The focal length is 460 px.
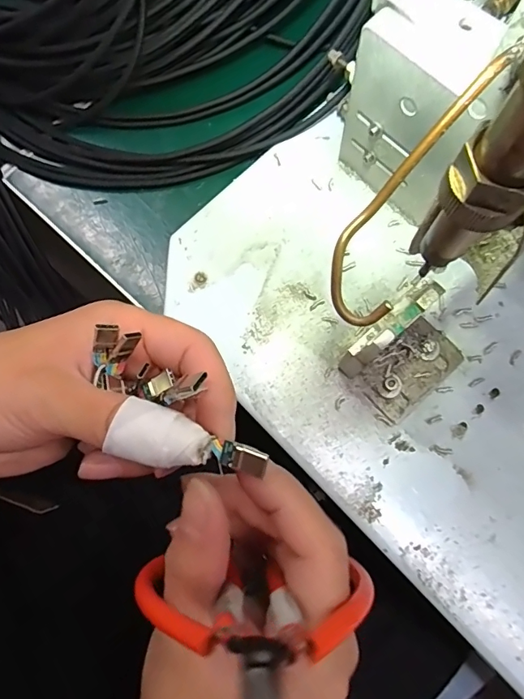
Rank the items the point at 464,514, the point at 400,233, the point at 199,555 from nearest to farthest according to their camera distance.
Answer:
the point at 199,555 → the point at 464,514 → the point at 400,233

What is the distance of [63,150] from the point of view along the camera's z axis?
285 mm

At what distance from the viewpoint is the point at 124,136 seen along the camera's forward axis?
0.283m

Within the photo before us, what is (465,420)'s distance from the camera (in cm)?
22.7

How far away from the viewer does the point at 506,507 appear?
0.218 metres

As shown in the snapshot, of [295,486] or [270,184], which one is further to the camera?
[270,184]

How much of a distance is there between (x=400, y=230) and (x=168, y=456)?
17.8 centimetres

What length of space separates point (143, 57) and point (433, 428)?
25.9cm

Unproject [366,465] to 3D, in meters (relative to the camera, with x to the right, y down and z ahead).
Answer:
(0.050, 0.056, 0.224)

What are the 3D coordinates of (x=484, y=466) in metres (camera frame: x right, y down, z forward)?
(0.107, 0.056, 0.222)

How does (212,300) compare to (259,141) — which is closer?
(212,300)

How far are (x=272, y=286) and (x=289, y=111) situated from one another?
0.355ft

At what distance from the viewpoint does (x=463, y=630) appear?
20.6 centimetres

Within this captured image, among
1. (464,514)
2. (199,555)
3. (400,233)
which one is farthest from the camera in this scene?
(400,233)

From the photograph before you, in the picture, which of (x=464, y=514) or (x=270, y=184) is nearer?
(x=464, y=514)

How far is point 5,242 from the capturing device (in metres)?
0.309

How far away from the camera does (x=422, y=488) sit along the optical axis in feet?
0.724

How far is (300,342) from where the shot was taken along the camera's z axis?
0.784ft

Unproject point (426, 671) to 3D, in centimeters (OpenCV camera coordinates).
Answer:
(14.9, 29.3, 42.0)

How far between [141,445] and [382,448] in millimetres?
126

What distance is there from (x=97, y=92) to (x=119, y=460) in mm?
227

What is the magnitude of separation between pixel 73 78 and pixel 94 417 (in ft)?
0.722

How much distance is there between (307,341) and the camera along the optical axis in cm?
23.9
